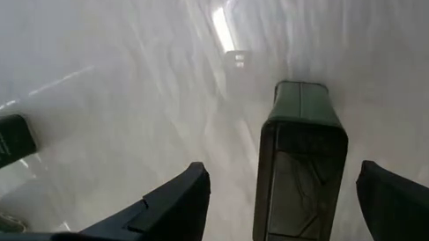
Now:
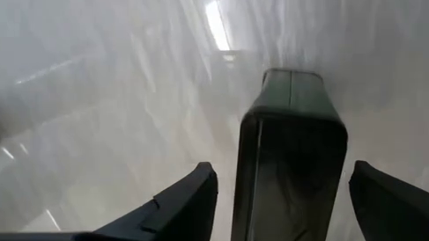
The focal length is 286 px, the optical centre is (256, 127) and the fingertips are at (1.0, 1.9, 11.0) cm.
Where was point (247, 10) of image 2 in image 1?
[254, 19]
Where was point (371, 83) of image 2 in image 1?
[371, 89]
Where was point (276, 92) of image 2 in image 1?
[288, 103]
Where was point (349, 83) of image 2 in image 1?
[351, 87]
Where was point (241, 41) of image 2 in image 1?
[249, 49]
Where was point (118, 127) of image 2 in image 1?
[142, 134]
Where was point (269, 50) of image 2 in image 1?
[278, 60]
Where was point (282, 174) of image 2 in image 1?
[296, 171]
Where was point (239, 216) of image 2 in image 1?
[260, 206]
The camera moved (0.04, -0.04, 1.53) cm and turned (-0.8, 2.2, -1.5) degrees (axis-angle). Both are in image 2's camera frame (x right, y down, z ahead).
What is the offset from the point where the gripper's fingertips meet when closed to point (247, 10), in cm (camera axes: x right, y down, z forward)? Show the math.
Same point in image 1: (254, 19)
Lens distortion: small
Corrected for the turn = (254, 19) rotated by (0.8, -2.2, 1.5) degrees = (246, 14)
Shift in y = 14 − 10 = 4 px, too small to triangulate
Depth ≈ 14.7 cm
Right of the camera = (x − centre x) × depth ÷ focal length = (247 − 256) × 14.7 ÷ 286 = -0.5 cm
Down from the camera = (y − centre y) × depth ÷ focal length = (10 − 127) × 14.7 ÷ 286 = -6.0 cm
From the fingertips = (right, down, depth) − fingertips = (-0.5, -6.0, 14.7) − (1.0, 1.9, 11.0) = (-1.5, -7.9, 3.7) cm
If I closed now, would that point be between the fingertips? no
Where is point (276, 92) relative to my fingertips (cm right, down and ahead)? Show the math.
Same point in image 1: (288, 103)
Lens distortion: small
Corrected for the turn = (288, 103) rotated by (0.8, -2.2, 1.5) degrees = (278, 100)
Shift in y = 100 − 92 = 8 px, too small to triangulate
Depth ≈ 9.9 cm
Right of the camera = (x − centre x) × depth ÷ focal length = (276 − 256) × 9.9 ÷ 286 = 0.7 cm
Down from the camera = (y − centre y) × depth ÷ focal length = (92 − 127) × 9.9 ÷ 286 = -1.2 cm
From the fingertips = (right, down, depth) − fingertips = (0.7, -1.2, 9.9) − (1.0, 1.9, 11.0) = (-0.3, -3.1, -1.1) cm
If I closed now, would that point be between the fingertips? no
